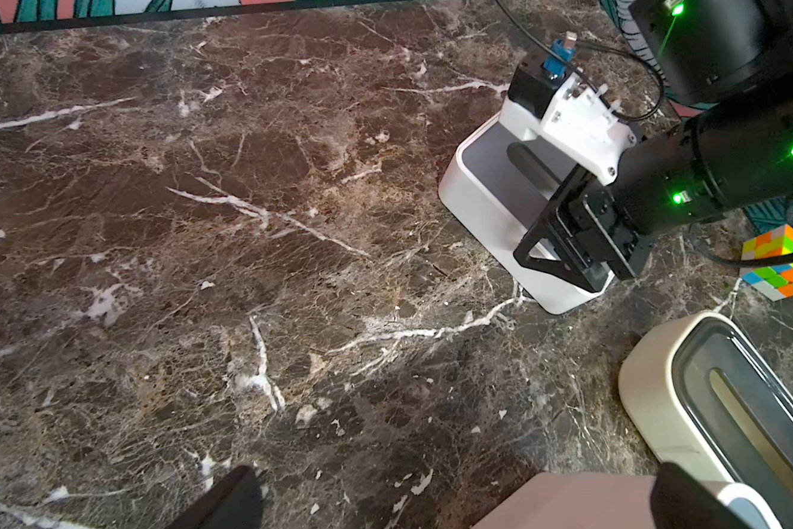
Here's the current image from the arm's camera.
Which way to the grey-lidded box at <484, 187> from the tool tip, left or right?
right

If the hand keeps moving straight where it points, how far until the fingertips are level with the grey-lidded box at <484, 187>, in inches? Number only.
11.1

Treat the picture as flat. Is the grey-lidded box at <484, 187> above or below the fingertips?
above

